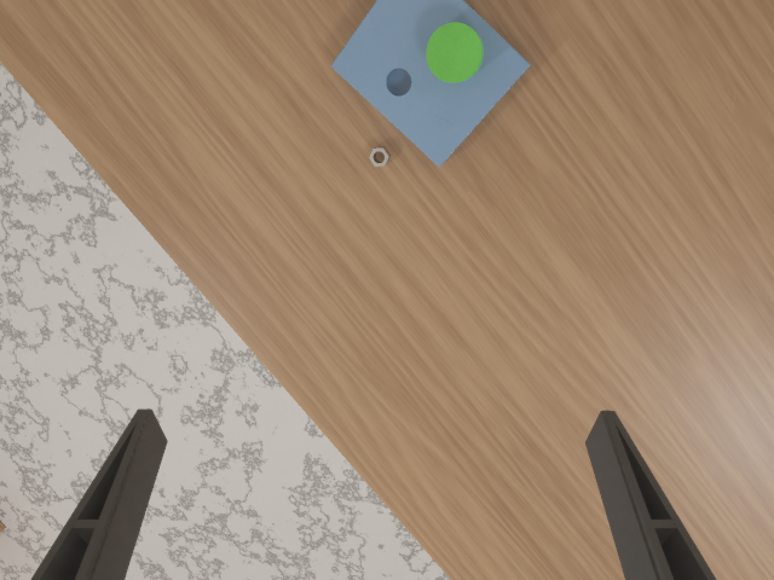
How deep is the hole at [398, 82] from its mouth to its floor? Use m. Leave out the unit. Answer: 0.007
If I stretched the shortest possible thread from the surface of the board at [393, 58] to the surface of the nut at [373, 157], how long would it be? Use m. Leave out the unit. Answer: 0.014
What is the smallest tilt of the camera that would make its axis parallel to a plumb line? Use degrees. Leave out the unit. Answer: 26
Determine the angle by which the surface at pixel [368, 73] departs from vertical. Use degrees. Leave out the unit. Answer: 90
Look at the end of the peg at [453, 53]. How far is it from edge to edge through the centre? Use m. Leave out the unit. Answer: 0.026
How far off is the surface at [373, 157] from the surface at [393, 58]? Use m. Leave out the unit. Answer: 0.051
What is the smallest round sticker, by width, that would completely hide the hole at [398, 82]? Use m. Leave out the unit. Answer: 0.013
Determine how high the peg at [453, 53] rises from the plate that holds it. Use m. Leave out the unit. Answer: 0.011
